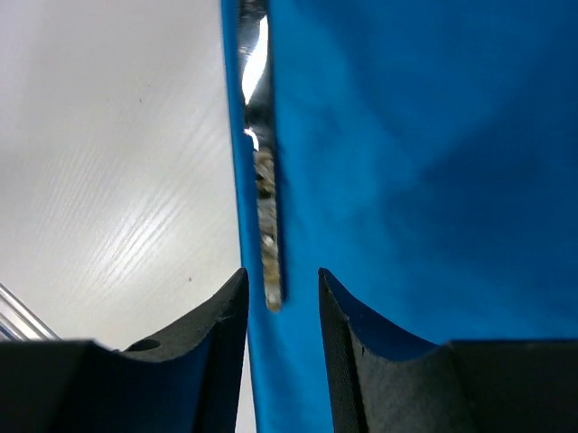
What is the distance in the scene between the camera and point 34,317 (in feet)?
1.23

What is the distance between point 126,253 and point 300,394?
0.18 m

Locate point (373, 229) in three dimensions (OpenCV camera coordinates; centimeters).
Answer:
(5.0, 0.7, 20.7)

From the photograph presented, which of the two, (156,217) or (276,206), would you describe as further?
(156,217)

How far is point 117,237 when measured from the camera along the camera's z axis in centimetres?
28.3

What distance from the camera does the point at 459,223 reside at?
19.0cm

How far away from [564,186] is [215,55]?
190mm

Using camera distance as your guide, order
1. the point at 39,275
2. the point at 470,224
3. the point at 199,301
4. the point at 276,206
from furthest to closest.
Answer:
the point at 39,275 > the point at 199,301 > the point at 276,206 > the point at 470,224

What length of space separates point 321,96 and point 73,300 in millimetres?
312

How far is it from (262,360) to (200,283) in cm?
7.9

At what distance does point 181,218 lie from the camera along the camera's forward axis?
253 millimetres

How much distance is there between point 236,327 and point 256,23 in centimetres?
15.5

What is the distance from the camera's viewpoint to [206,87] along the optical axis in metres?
0.20

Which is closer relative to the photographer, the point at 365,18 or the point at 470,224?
the point at 365,18

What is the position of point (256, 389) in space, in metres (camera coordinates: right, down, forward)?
(-0.026, 0.146, 0.297)

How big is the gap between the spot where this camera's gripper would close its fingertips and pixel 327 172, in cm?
7.3

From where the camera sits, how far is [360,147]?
189 mm

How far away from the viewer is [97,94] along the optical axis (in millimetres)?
231

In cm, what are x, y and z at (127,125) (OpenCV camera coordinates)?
(-10.6, -6.1, 23.4)

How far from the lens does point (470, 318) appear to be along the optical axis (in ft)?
0.70

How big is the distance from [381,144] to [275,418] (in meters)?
0.25

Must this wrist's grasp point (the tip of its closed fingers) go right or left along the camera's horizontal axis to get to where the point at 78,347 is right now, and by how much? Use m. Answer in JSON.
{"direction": "left", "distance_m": 0.018}

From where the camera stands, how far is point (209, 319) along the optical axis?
85 millimetres

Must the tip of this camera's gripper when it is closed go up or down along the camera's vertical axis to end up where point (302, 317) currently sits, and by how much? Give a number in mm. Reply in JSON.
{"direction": "down", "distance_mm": 51}

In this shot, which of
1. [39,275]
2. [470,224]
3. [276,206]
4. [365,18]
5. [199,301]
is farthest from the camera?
[39,275]

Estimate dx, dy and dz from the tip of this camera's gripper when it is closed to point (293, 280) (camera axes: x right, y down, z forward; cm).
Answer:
(0.6, 2.3, 9.3)

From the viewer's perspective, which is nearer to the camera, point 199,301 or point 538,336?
point 538,336
